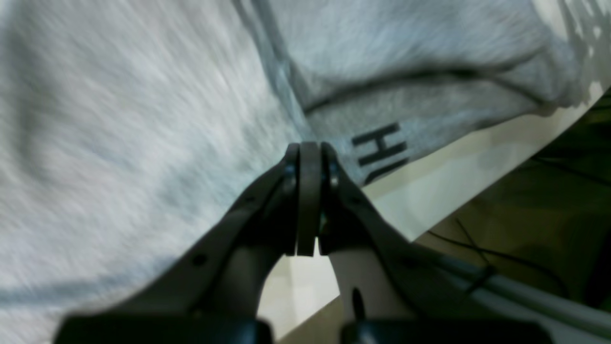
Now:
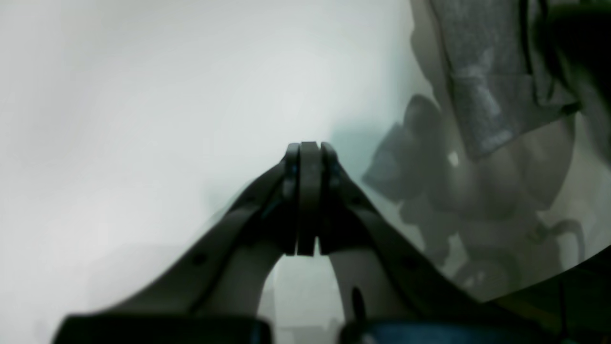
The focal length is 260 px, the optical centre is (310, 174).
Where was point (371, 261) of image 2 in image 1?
on the gripper
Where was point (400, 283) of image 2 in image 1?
on the gripper
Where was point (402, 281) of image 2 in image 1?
on the gripper
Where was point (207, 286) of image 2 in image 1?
on the gripper
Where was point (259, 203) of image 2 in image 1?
on the gripper
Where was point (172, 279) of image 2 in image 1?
on the gripper
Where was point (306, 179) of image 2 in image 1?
moved
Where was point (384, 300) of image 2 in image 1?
on the gripper
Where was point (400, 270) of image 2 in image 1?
on the gripper
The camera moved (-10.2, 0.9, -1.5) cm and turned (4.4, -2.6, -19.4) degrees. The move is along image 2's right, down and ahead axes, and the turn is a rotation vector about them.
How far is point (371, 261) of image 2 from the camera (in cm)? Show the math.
Match in image 1: it moves with the camera, so can't triangulate
Depth by eye ≈ 6.8 cm
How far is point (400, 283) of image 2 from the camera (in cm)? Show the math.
Match in image 1: it moves with the camera, so can't triangulate
Depth by eye ≈ 5.6 cm
